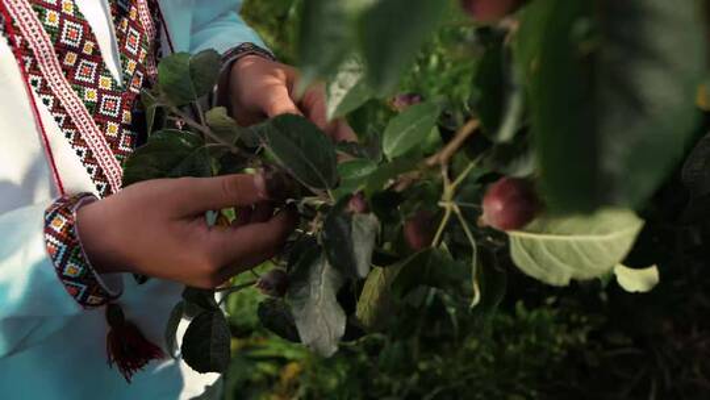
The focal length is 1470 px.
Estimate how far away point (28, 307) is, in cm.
114.0
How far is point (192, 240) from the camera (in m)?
1.104
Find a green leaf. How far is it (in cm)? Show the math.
Position in the image: (575, 245)
Edge pixels: (513, 258), (639, 230)
Size in the image = √((639 − 513)² + (258 − 230)²) = 129 px
Physical size ≈ 7.5 cm
Distance = focal length × physical size ÷ size in the image = 1470 × 7.5 ÷ 129 = 85.5 cm
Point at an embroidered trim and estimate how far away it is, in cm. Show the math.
Position in the image: (72, 253)
Edge pixels: (57, 200), (91, 307)
Size in the image = √((91 − 57)² + (307 − 200)²) = 112 px
Physical size ≈ 8.6 cm
Distance = focal length × physical size ÷ size in the image = 1470 × 8.6 ÷ 112 = 112.9 cm
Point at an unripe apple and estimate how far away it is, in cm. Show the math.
Position in the image: (509, 204)
Edge pixels: (481, 219), (534, 191)
Size in the image = √((534 − 481)² + (219 − 191)²) = 60 px
Physical size ≈ 3.5 cm
Distance = focal length × physical size ÷ size in the image = 1470 × 3.5 ÷ 60 = 85.8 cm
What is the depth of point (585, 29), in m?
0.606
